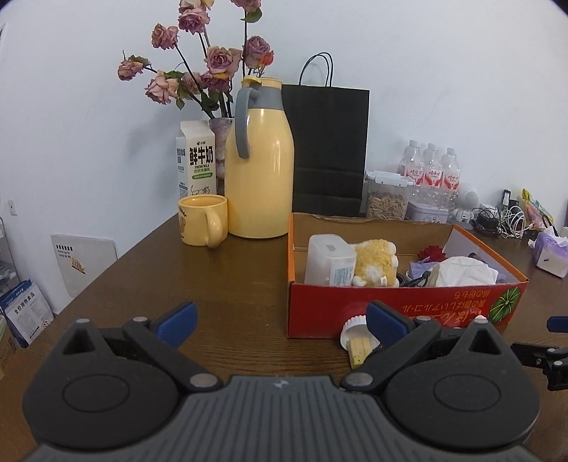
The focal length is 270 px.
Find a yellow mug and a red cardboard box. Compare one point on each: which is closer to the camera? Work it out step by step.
Yellow mug: pixel (202, 214), depth ~ 44.8 cm
Red cardboard box: pixel (318, 311), depth ~ 25.1 cm
Depths: 25.1 < 44.8
Closer: red cardboard box
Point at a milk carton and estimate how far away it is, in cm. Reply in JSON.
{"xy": [196, 138], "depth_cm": 53.2}
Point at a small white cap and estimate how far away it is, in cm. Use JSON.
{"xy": [355, 328], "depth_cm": 24.1}
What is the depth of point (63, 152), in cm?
73.3
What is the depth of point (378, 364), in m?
0.067
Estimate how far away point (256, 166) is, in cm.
46.8
